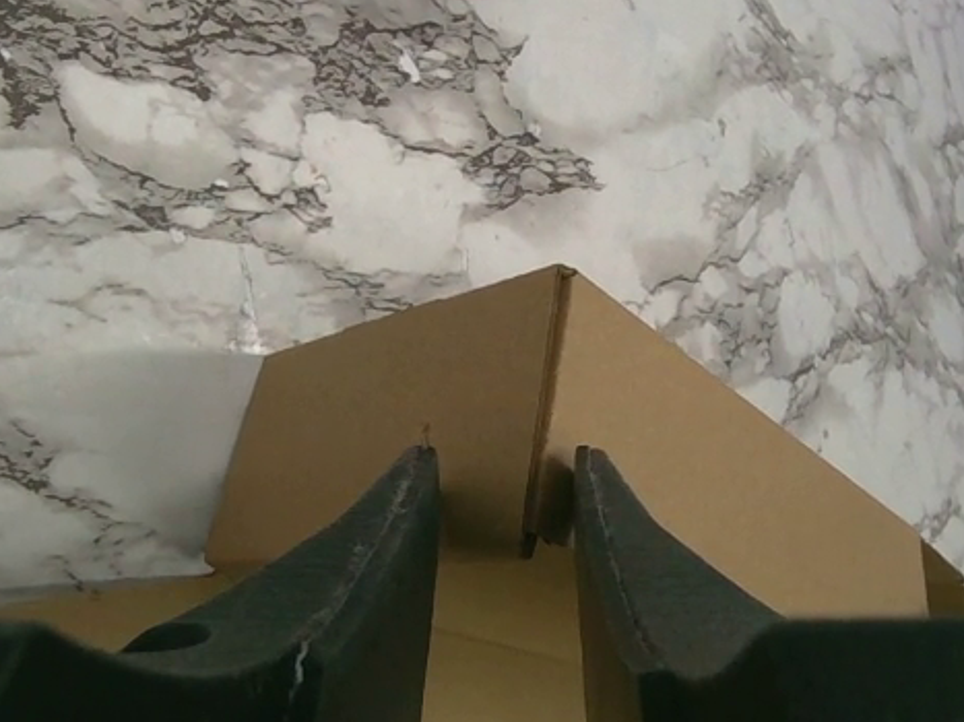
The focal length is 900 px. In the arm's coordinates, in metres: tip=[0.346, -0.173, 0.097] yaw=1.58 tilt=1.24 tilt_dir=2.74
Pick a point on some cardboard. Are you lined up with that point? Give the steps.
Cardboard: pixel (517, 372)
Going straight down, the gripper lands at: (503, 465)
Offset right in the image: about 0.001 m
Offset up in the image: about 0.016 m
Image right, in the arm's axes = (cos(yaw), sin(yaw)) = (cos(1.58), sin(1.58)) = (-0.009, 1.000)
Image up, in the arm's axes = (-sin(yaw), cos(yaw)) = (-1.000, -0.009)
Move = offset right * image right + offset up * image up = 0.001 * (-0.009, 1.000) + 0.016 * (-1.000, -0.009) = (-0.016, 0.001) m
Target = tip + move = (0.346, -0.173) + (-0.016, 0.001) = (0.330, -0.172) m
Distance to move = sqrt((-0.016)^2 + 0.001^2) = 0.016 m
Lined up (within 0.02 m)? 0.016 < 0.02, so yes
